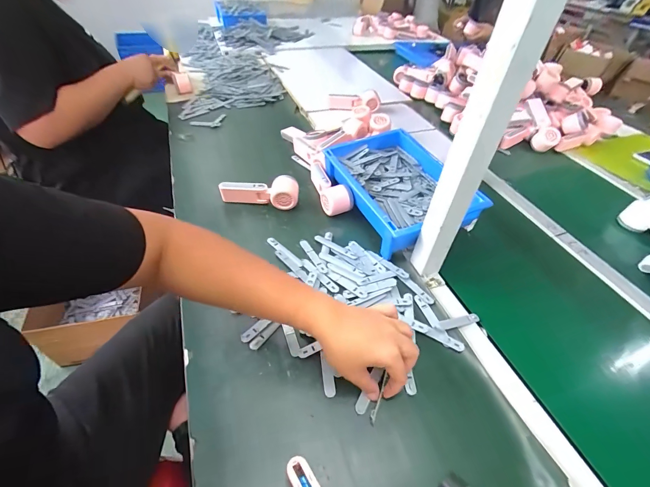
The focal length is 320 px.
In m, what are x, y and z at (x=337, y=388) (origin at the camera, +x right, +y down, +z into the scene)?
(0.017, 0.198, 0.430)

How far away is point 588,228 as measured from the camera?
0.78 m

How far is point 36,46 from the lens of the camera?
860 mm

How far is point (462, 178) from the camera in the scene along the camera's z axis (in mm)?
435

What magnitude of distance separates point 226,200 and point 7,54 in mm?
740

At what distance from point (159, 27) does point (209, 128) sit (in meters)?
1.49

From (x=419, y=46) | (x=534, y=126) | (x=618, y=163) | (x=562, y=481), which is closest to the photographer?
(x=562, y=481)

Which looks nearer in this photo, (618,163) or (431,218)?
(431,218)

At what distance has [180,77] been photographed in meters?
1.20

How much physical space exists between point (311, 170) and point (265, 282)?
1.578ft

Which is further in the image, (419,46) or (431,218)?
(419,46)

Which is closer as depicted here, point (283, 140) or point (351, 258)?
point (351, 258)

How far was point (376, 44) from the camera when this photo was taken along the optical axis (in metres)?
1.51

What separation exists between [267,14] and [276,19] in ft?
0.30

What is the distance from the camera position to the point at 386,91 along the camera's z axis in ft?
4.30

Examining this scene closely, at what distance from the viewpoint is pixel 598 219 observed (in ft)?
2.53

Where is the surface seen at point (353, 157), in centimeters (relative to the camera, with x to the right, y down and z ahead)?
(6.6, -20.0, 73.6)

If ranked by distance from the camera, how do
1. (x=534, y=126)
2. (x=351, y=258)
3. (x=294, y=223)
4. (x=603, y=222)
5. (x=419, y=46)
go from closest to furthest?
(x=351, y=258) → (x=294, y=223) → (x=603, y=222) → (x=534, y=126) → (x=419, y=46)

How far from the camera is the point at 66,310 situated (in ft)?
4.00

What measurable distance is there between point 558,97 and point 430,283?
0.89 meters

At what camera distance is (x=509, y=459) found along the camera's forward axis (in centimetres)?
38.9

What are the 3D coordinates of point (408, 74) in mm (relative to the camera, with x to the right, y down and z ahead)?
(316, -637, 1190)

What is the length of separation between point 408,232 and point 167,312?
1.577 feet
